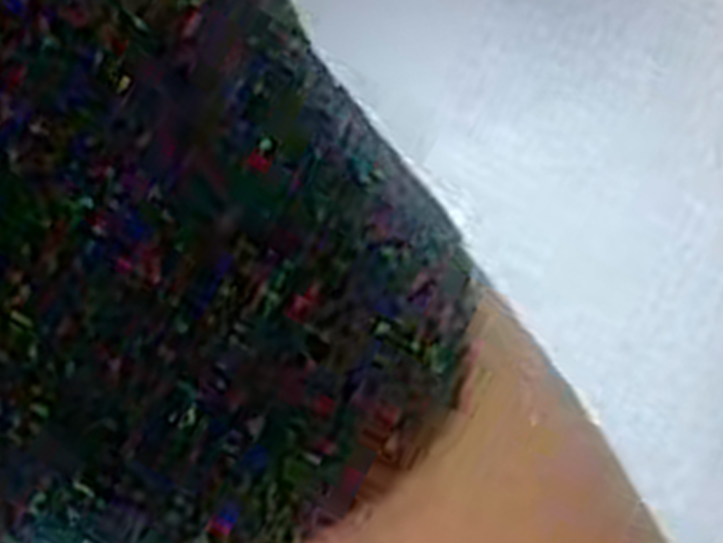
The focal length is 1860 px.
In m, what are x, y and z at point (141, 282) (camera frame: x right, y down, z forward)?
(-0.038, 0.002, 0.326)

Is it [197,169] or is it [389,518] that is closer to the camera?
[197,169]

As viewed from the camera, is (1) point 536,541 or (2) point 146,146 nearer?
(2) point 146,146

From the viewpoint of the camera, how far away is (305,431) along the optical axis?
333mm

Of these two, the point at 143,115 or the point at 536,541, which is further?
the point at 536,541

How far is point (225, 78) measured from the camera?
0.30m

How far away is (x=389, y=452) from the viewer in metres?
0.33

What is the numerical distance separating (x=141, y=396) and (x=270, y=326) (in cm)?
3.2

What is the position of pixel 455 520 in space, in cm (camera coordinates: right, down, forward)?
(1.8, 4.9, 36.6)

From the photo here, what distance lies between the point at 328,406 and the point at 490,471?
0.05 m

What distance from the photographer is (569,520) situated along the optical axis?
1.199 feet

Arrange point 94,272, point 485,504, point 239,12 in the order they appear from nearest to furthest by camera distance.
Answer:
point 239,12, point 94,272, point 485,504

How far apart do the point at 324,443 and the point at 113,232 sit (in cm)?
5.3

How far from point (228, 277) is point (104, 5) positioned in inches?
2.08

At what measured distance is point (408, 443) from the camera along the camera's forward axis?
0.33 metres

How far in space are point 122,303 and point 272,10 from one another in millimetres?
67

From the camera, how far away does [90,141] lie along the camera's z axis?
1.024 ft

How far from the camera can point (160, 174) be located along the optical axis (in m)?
0.31

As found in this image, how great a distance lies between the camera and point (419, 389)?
32.2cm

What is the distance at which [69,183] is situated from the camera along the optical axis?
12.54 inches

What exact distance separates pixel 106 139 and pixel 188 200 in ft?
0.06

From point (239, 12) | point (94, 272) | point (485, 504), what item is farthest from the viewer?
point (485, 504)

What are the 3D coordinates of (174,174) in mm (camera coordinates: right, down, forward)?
(-31, -16, 310)
